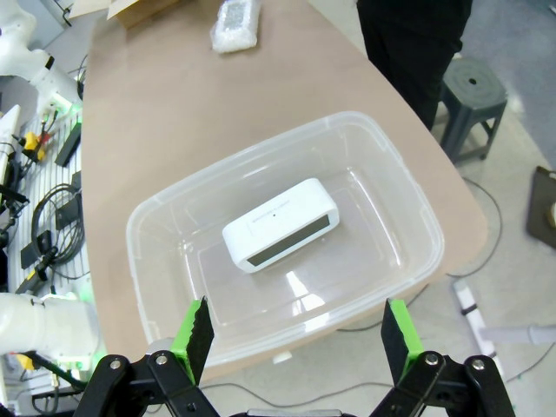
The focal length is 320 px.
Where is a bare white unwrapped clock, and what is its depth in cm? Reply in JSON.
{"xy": [280, 224], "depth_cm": 35.2}
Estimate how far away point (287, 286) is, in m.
0.399
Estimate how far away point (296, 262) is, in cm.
40.7
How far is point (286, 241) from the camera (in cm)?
36.2
